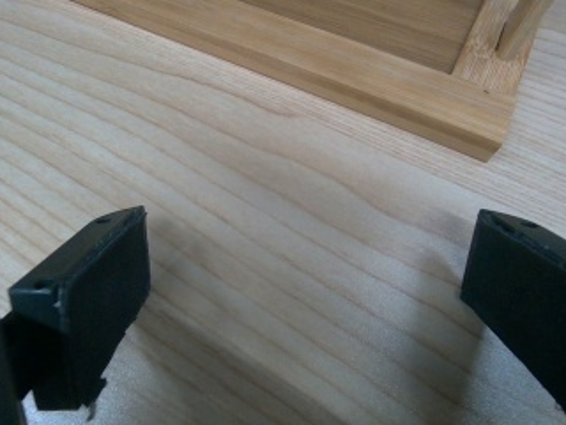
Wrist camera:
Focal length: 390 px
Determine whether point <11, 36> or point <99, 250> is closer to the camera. point <99, 250>
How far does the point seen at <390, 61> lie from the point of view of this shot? 12.6 cm
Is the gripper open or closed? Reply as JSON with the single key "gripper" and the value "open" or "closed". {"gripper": "open"}
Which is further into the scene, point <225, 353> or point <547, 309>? point <225, 353>
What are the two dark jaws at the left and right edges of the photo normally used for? gripping and holding objects
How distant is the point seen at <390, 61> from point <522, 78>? 5.2 cm
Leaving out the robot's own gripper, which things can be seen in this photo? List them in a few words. a wooden frame with a peg, a wood-grain surface
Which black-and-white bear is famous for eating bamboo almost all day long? the giant panda
